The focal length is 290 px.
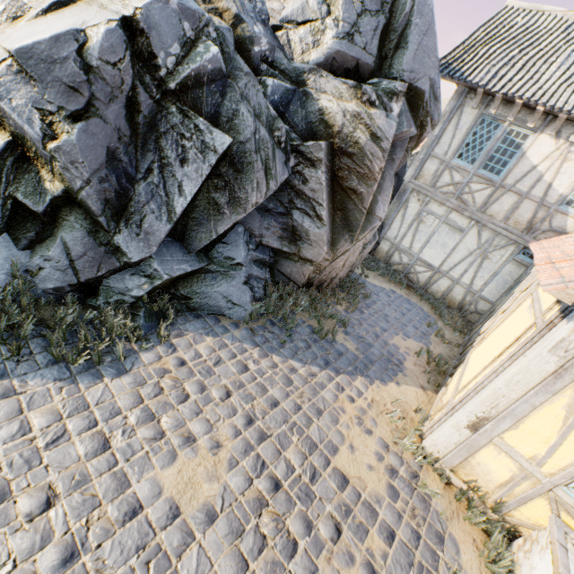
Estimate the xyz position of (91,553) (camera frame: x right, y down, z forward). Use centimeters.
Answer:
(-159, 218, 234)

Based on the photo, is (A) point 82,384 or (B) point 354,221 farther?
(B) point 354,221

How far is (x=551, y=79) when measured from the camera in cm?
743

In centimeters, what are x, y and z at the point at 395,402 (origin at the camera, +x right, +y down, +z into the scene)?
(191, 204, 507)

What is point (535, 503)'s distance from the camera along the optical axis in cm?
365

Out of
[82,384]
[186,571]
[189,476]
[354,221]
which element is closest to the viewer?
[186,571]

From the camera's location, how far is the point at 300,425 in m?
4.04

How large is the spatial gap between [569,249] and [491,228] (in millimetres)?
4172

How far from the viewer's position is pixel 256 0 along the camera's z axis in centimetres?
522

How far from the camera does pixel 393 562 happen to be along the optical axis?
311 cm

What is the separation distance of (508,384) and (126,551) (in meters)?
4.41

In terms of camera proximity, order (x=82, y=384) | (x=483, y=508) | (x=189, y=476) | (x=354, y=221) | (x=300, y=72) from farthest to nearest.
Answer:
1. (x=354, y=221)
2. (x=300, y=72)
3. (x=483, y=508)
4. (x=82, y=384)
5. (x=189, y=476)

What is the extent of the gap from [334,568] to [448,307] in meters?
8.69

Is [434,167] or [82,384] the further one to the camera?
[434,167]

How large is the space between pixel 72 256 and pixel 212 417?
3.02m

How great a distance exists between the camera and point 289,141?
17.4 ft

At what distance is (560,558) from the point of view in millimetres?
3039

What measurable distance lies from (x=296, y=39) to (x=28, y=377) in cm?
665

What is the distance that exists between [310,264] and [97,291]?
402cm

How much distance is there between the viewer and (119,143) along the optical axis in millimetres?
3943

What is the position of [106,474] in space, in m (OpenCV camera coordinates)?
(-1.76, 1.82, 2.79)

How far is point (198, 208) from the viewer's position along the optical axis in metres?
4.85

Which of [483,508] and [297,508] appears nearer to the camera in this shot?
[297,508]
